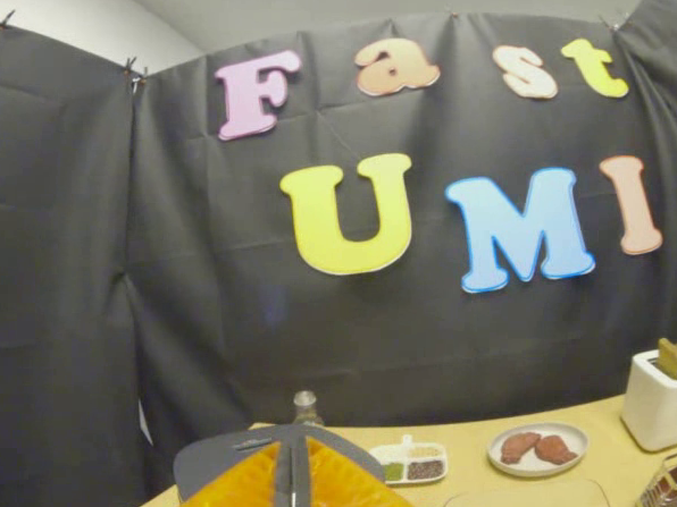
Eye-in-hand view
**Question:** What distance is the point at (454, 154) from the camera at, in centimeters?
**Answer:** 89.4cm

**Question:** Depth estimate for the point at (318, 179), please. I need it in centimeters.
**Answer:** 94.5cm

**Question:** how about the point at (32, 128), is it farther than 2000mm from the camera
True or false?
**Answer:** false

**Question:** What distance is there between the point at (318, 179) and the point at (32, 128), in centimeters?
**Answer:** 93.0cm

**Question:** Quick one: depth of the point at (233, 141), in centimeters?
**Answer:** 105.1cm

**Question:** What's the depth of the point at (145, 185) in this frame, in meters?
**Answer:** 1.063m

